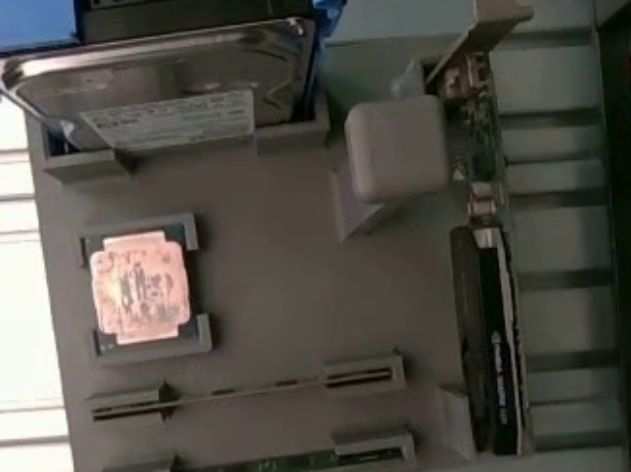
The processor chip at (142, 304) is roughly four centimetres across.
